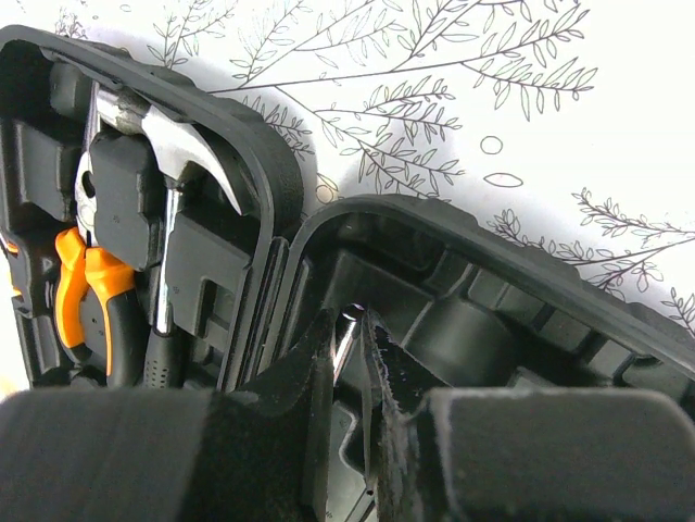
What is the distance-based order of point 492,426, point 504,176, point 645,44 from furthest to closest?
point 504,176 → point 645,44 → point 492,426

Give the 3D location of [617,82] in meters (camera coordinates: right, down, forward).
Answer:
(0.069, -0.047, 0.109)

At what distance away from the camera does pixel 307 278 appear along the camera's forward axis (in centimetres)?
14.1

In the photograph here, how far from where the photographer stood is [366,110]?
140 mm

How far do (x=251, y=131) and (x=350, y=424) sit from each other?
4.37 inches

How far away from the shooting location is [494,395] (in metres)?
0.034

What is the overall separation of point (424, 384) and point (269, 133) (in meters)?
0.102

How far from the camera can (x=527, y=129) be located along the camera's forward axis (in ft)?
0.399

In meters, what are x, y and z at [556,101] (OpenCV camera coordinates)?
(0.056, -0.045, 0.116)

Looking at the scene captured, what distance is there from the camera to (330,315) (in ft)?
0.450

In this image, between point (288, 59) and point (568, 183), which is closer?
point (568, 183)

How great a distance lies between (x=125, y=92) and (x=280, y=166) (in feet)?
0.210

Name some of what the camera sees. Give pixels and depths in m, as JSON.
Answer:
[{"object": "hammer", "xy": [191, 153], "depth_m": 0.139}]

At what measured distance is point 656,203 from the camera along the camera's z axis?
0.377 ft

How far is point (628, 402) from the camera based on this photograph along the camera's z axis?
0.033 meters

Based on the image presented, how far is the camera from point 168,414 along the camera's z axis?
3.3 cm

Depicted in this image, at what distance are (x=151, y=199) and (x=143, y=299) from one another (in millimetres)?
63

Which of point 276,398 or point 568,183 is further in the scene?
point 568,183
